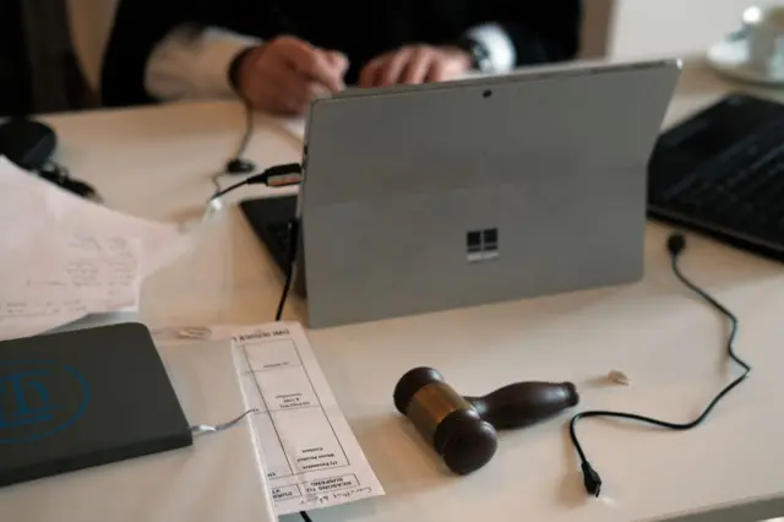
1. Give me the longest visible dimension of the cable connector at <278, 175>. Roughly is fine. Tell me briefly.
Maybe 4 cm.
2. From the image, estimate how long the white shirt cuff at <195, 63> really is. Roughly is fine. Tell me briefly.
About 15 cm, I think.
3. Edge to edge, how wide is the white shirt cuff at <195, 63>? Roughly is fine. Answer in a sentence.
I'd say 9 cm.
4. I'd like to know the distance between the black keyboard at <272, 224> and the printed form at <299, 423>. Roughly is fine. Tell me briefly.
Around 32 cm.
